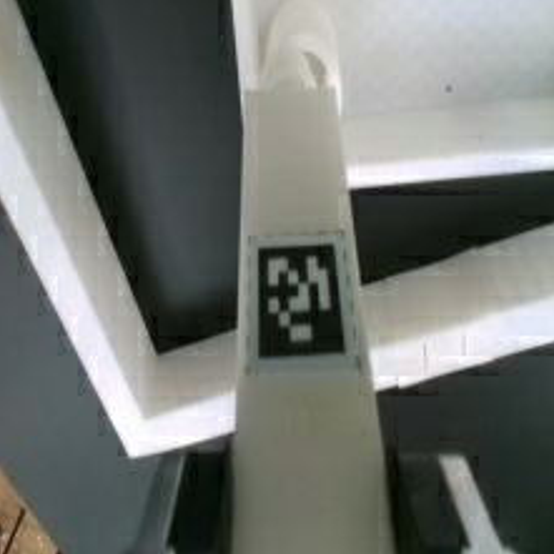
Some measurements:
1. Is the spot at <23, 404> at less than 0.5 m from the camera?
Yes
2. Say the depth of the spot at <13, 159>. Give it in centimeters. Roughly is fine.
About 18 cm
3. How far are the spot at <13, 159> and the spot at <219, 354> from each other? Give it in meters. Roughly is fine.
About 0.12 m
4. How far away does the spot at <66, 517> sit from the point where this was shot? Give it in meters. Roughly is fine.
About 0.35 m
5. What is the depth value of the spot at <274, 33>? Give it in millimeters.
About 173 mm
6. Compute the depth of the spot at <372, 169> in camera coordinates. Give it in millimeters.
About 177 mm
